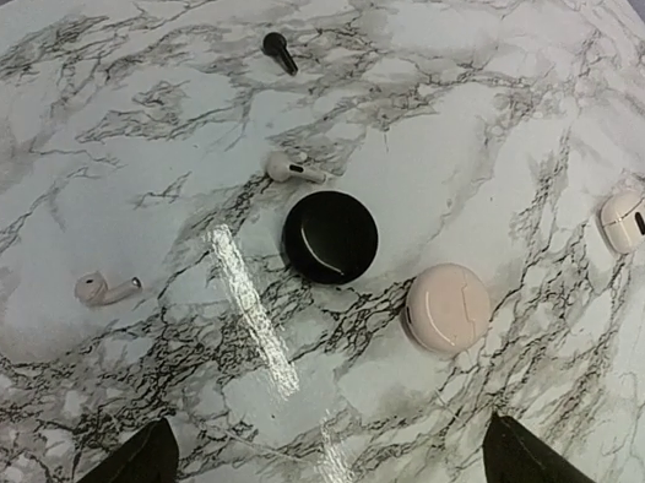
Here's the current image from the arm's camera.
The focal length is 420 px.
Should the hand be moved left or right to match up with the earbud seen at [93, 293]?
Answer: Left for the earbud seen at [93, 293].
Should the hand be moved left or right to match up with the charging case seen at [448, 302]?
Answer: Right for the charging case seen at [448, 302].
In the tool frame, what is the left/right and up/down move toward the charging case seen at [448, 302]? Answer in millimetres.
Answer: Shift 62 millimetres right and 33 millimetres down.
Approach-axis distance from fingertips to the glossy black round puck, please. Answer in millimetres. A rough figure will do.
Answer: Roughly 123 millimetres ahead of the tips.
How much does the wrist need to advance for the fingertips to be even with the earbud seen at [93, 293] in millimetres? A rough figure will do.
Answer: The earbud seen at [93, 293]: 89 millimetres.
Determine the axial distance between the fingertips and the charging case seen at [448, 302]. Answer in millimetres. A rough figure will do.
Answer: 111 millimetres forward.
